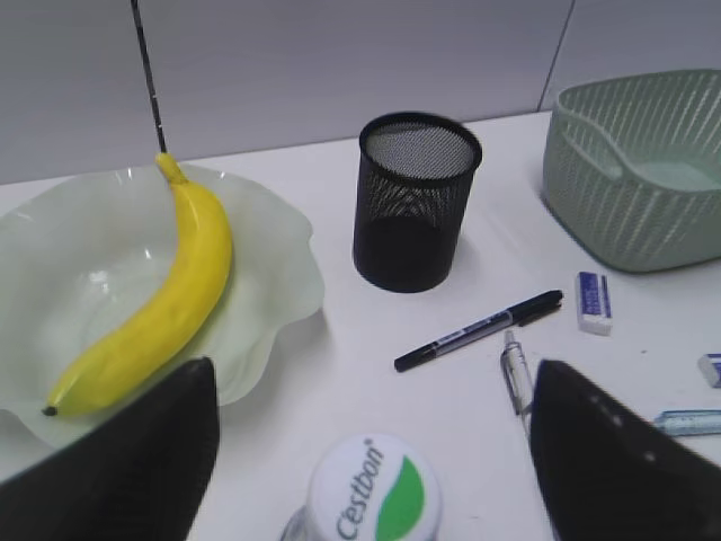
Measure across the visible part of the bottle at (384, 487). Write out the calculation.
True size ≈ 3.0 cm
Edge pixels: (310, 487), (438, 487)
Size in the image = 438 − 310 = 128 px
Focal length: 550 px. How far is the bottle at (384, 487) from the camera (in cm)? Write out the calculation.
Depth = focal length × true size / size in the image = 550 × 3.0 / 128 = 12.9 cm
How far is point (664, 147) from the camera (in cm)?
52.5
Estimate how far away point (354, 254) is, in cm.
42.2
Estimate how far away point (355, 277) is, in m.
0.416
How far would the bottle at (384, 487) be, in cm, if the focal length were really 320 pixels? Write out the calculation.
Depth = focal length × true size / size in the image = 320 × 3.0 / 128 = 7.5 cm
